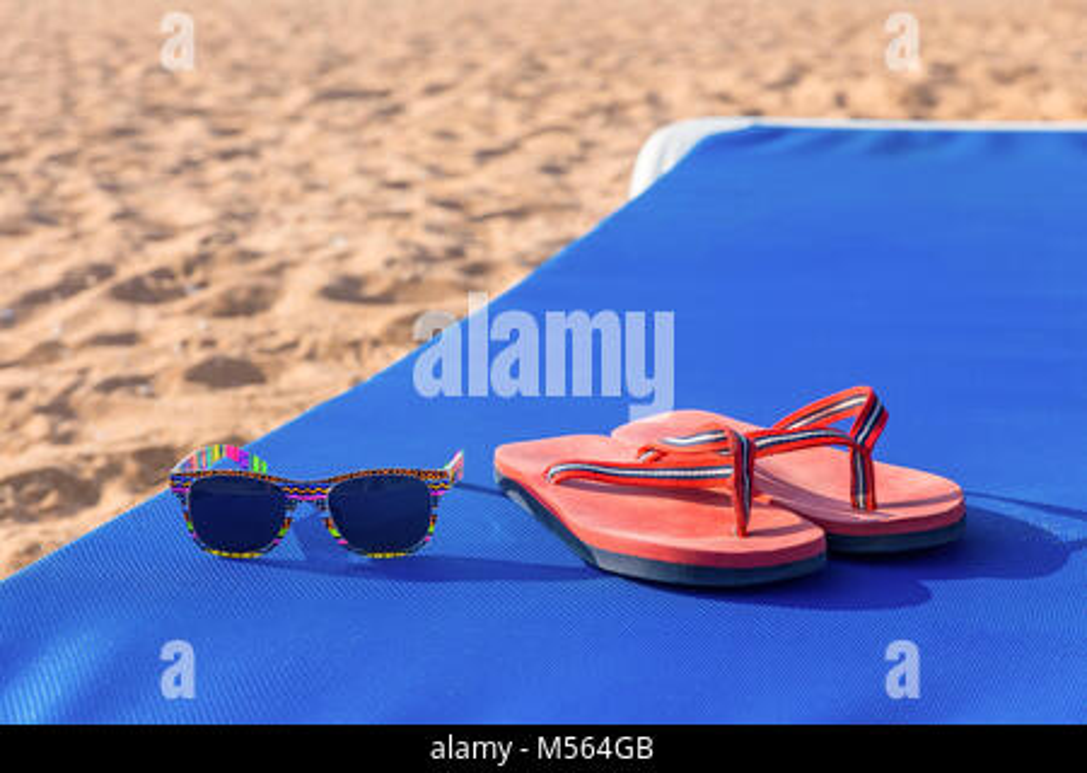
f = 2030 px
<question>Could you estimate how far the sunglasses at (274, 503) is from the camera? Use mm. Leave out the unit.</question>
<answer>954</answer>
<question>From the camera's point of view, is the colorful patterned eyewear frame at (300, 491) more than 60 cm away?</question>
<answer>Yes.</answer>
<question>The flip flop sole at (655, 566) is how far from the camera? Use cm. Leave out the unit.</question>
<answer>91.9</answer>
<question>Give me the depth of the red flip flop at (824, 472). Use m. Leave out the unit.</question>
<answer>1.010</answer>
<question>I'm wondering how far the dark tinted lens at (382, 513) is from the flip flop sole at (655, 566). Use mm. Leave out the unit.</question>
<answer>130</answer>
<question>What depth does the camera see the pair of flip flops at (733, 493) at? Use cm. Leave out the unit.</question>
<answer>93.5</answer>
